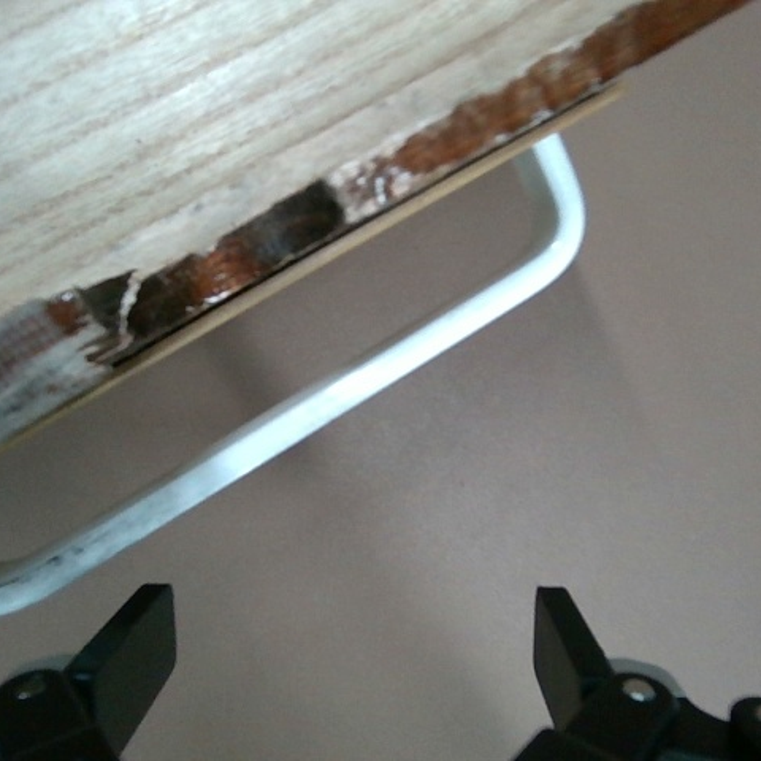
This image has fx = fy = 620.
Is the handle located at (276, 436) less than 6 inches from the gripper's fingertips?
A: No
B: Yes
B
